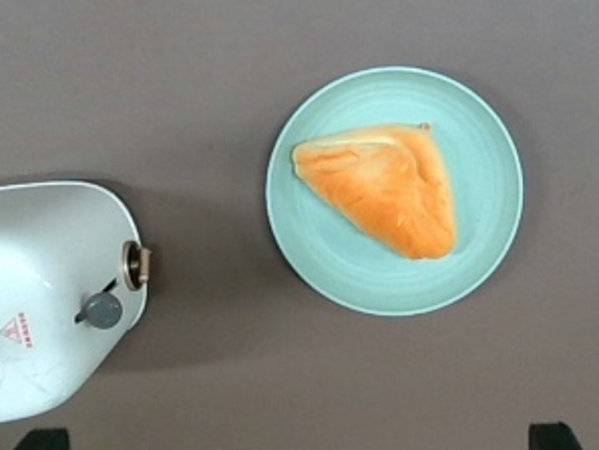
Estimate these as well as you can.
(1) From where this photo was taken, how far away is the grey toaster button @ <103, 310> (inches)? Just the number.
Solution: 20.4
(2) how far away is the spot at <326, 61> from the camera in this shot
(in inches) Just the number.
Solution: 23.7
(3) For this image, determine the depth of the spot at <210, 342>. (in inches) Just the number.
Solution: 26.7
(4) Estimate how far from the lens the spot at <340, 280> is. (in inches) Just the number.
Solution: 25.0
